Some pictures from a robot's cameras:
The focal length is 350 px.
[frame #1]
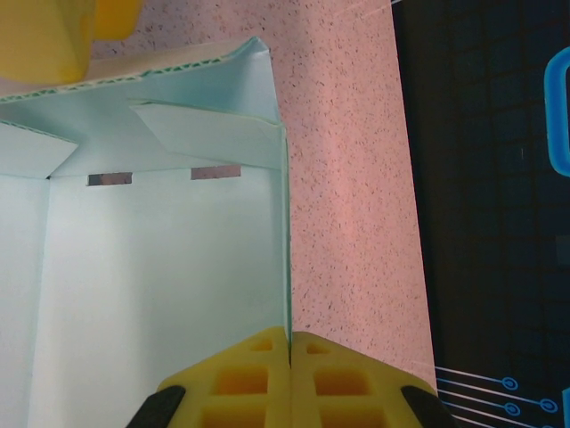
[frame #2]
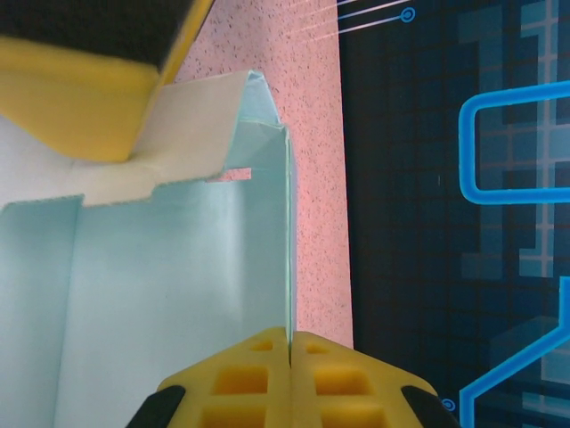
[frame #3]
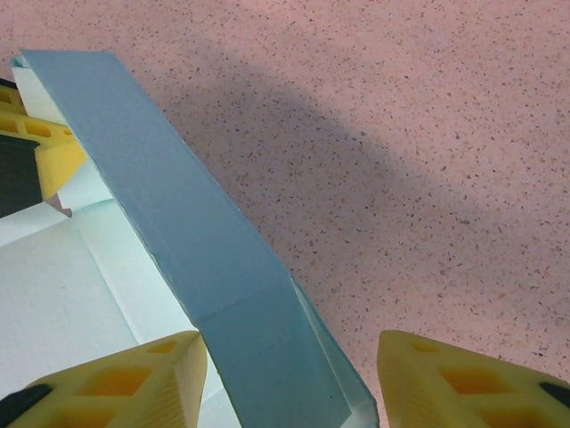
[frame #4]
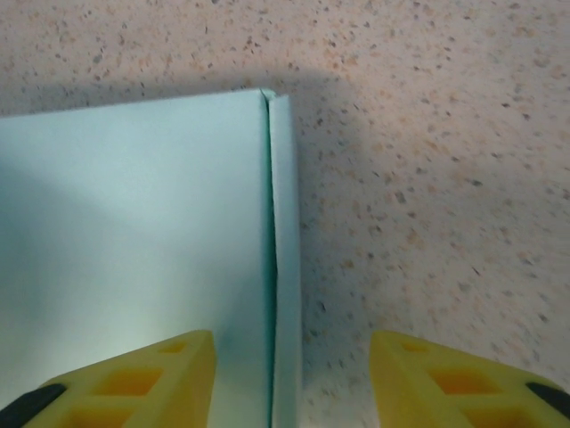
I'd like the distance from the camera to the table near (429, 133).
13.6 cm
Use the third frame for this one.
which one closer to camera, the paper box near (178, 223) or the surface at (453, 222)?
The paper box near (178, 223)
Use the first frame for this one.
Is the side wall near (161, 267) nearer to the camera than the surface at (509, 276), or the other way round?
The side wall near (161, 267)
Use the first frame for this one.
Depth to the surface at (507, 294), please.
43.1 cm
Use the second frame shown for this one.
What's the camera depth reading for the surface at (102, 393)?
14.4 cm
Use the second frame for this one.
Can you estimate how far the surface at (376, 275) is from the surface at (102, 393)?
41.7 cm
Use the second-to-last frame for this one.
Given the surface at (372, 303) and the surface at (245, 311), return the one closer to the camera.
The surface at (245, 311)
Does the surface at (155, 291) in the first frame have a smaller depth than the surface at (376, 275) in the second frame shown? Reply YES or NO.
YES
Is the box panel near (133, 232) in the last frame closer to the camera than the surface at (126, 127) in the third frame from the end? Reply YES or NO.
NO
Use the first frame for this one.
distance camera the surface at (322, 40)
30.4 cm
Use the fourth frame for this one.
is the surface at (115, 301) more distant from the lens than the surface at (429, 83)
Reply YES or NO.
NO
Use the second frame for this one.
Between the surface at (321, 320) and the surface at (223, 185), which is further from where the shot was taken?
The surface at (321, 320)
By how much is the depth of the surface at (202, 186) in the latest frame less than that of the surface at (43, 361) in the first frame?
3.6 cm
